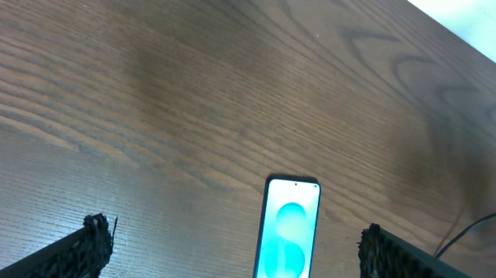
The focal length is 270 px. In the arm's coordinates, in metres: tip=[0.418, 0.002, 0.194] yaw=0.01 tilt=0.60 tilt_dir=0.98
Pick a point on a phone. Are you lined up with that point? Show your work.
Phone: pixel (292, 192)
Spot straight below the gripper: (165, 185)
Gap right in the image ≈ 0.149 m
Gap up in the image ≈ -0.012 m
Image right, in the arm's axes = (cos(yaw), sin(yaw)) = (cos(0.01), sin(0.01)) = (1.000, 0.010)
Image up, in the arm's axes = (-sin(yaw), cos(yaw)) = (-0.010, 1.000)
Move = gap right × image right + gap up × image up = 0.149 × (1.000, 0.010) + (-0.012) × (-0.010, 1.000) = (0.149, -0.011) m
Target = tip + move = (0.418, 0.002) + (0.149, -0.011) = (0.567, -0.009) m
Distance to move = √(0.149² + (-0.011)²) = 0.149 m
Lined up (within 0.02 m)? 0.149 ≥ 0.02, so no
